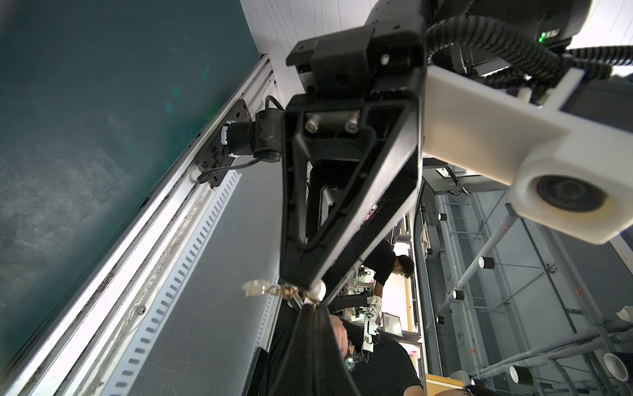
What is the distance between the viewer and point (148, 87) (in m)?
0.299

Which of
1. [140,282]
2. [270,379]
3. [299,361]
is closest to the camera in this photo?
[299,361]

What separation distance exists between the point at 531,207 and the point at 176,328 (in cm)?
44.4

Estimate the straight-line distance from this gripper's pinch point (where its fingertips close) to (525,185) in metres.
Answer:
0.109

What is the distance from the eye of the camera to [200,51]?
0.385m

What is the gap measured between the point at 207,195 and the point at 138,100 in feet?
0.559

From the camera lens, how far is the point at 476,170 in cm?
12.4

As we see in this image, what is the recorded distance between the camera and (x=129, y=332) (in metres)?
0.279

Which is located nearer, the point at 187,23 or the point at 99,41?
the point at 99,41

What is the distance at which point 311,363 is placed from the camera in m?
0.064

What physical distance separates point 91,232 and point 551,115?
381mm

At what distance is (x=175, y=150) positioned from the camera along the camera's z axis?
34.2 centimetres

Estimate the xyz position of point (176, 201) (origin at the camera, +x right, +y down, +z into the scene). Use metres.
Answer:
(-0.212, 0.014, 0.347)

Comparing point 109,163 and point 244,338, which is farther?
point 244,338

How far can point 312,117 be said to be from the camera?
127 millimetres

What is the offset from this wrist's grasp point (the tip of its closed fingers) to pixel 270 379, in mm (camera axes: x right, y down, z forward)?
(-130, 496, 596)

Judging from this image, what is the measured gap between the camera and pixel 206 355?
0.417 meters

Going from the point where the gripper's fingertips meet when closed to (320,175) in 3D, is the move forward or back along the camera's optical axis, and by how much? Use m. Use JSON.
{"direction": "forward", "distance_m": 0.039}

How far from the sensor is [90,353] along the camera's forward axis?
9.54 inches

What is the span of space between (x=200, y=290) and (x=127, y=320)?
0.414 feet

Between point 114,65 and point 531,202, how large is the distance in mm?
392

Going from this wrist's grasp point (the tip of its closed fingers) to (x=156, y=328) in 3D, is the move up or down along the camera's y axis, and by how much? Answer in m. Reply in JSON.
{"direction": "down", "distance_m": 0.132}

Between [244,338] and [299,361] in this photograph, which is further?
[244,338]

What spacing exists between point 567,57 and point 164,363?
1.683 feet

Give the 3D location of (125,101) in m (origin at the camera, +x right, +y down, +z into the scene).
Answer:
(-0.229, -0.102, 0.271)

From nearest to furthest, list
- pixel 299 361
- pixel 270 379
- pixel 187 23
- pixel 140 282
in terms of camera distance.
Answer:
pixel 299 361, pixel 140 282, pixel 187 23, pixel 270 379

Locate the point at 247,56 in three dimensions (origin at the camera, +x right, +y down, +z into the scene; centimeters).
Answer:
(-15.4, -29.6, 52.3)
